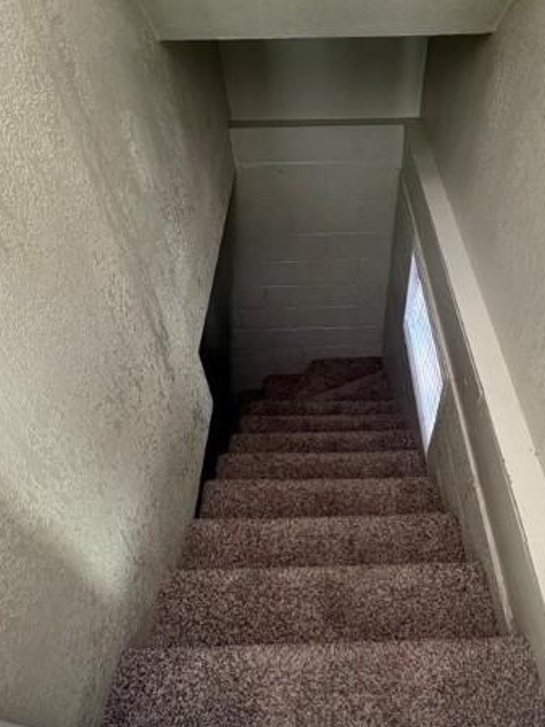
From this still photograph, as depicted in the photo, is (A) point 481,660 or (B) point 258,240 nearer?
(A) point 481,660

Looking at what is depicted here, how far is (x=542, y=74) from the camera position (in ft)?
3.70

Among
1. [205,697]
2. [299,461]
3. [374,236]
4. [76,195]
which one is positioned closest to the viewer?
[76,195]

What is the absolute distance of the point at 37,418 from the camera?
912 mm

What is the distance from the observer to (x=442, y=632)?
1.44 m

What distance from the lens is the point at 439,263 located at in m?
2.07

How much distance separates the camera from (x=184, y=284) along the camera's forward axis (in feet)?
6.13

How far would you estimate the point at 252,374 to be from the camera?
442cm

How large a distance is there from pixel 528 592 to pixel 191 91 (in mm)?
1984

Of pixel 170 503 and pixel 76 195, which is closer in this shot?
pixel 76 195

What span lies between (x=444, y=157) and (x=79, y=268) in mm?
1757

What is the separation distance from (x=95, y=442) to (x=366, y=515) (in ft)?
4.26

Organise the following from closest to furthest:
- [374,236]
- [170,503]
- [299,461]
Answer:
[170,503] → [299,461] → [374,236]

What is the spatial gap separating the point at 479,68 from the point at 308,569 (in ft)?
5.28

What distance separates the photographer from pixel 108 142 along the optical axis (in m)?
1.21

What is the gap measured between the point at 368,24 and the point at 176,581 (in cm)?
160

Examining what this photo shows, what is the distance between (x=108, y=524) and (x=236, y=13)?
4.16ft

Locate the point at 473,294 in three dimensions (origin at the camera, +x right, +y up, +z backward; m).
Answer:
(0.64, 0.22, -1.68)

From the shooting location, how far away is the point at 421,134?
276cm

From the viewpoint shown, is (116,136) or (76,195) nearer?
(76,195)

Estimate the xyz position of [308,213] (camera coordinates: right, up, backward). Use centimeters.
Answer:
(24, 95, -344)

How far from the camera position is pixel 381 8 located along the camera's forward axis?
1.33m

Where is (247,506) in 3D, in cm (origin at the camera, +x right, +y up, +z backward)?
(-9, -57, -222)
